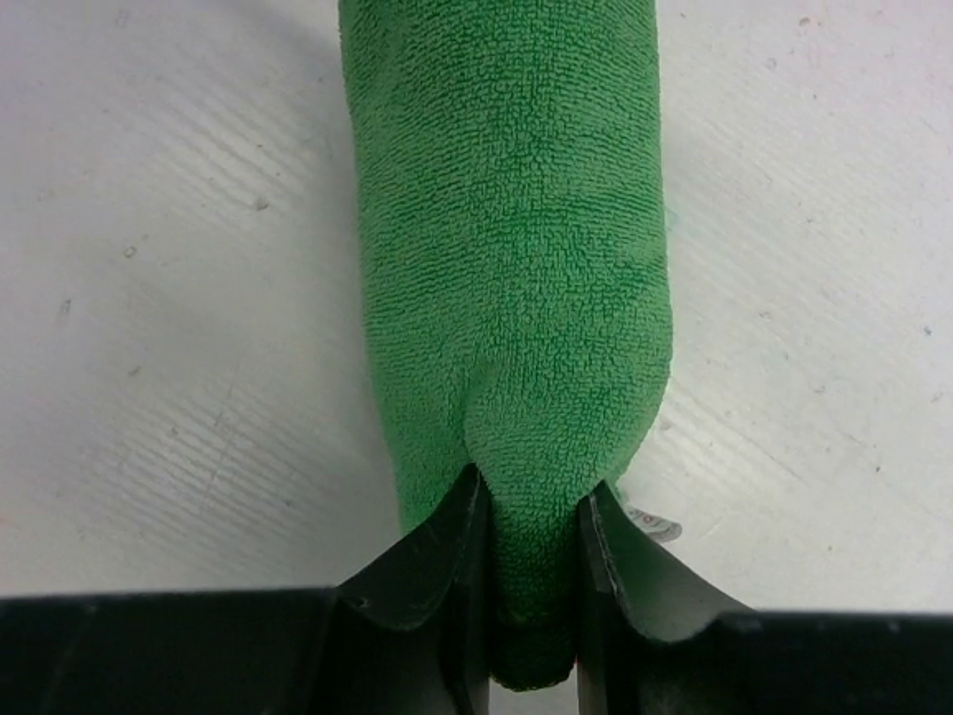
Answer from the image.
Distance from the claw tips to the green towel seen at [507, 114] is estimated at 8 centimeters.
